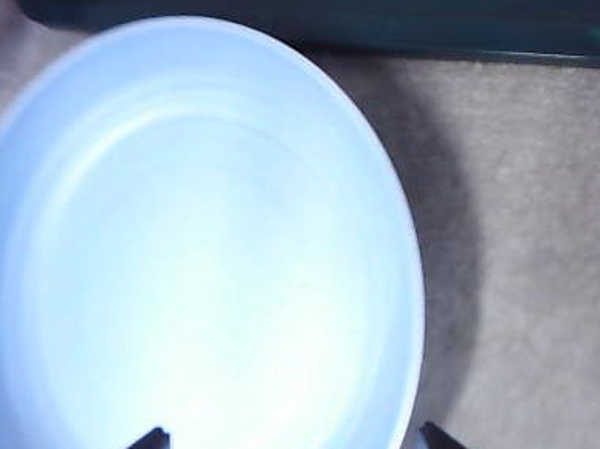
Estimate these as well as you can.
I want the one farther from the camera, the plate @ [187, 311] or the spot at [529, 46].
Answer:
Farther: the plate @ [187, 311]
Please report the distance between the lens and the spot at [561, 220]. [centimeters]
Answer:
20.7 cm from the camera.
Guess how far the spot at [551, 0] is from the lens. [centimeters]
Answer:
Somewhere near 21.2 cm.
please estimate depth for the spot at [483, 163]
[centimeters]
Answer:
Depth: 21.9 cm.
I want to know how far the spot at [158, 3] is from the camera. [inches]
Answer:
It's about 10.9 in away.
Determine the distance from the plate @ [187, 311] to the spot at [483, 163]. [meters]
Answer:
Straight line: 0.118 m.
